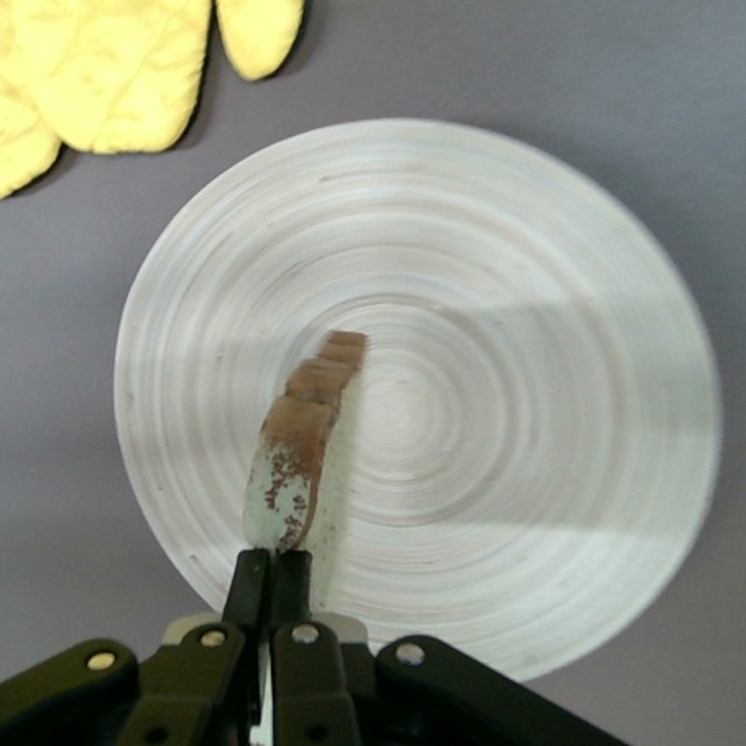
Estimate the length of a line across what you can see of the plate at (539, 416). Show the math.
Physical size ≈ 29.4 cm
Opposite edges: (124, 315), (717, 456)
Size in pixels = √((717 - 124)² + (456 - 315)²) = 610 px
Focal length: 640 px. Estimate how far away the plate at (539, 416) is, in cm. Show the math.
Distance = focal length · physical size / size in pixels = 640 · 29.4 / 610 = 30.8 cm
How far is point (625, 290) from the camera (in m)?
0.280
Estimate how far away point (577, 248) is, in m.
0.282
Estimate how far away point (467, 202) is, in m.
0.293
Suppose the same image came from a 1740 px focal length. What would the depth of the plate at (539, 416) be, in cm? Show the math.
Distance = focal length · physical size / size in pixels = 1740 · 29.4 / 610 = 83.9 cm
